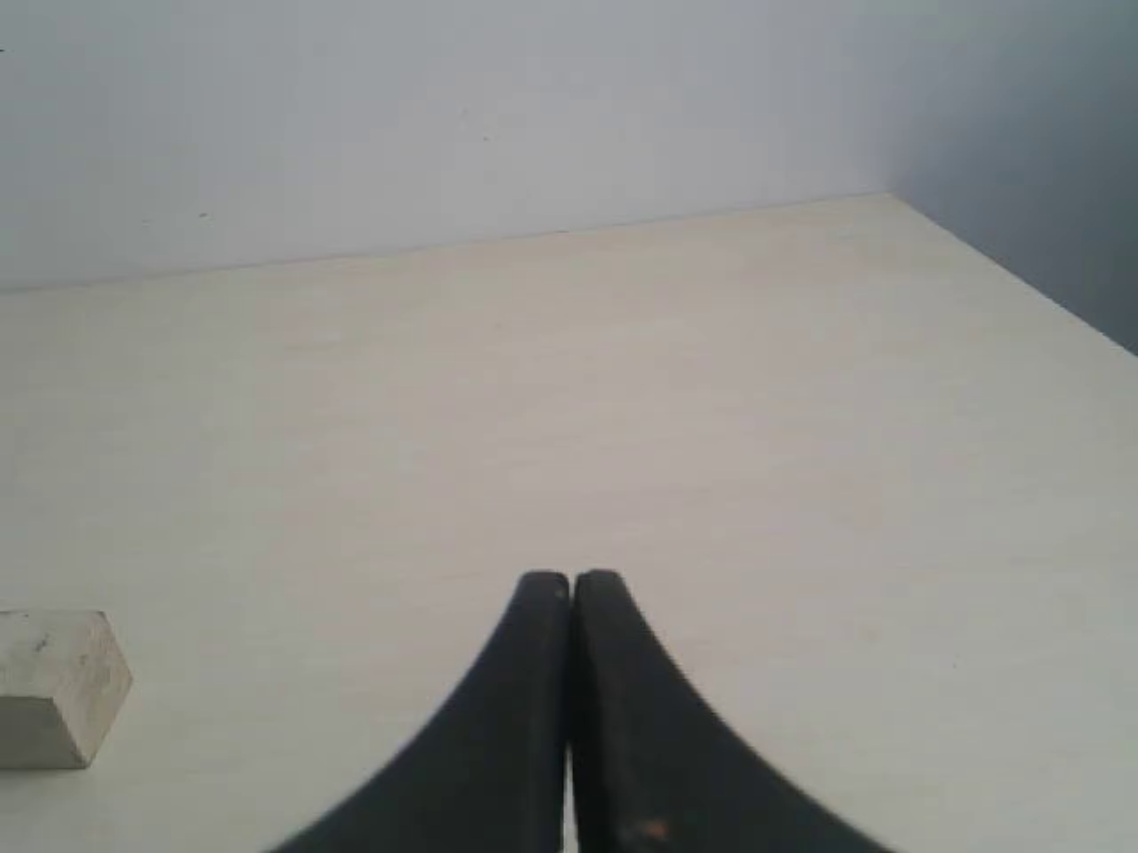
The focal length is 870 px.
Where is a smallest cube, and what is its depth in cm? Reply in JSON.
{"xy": [57, 686], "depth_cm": 29.3}
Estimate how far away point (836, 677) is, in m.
0.33
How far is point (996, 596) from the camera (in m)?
0.36
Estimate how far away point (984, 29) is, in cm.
64.9
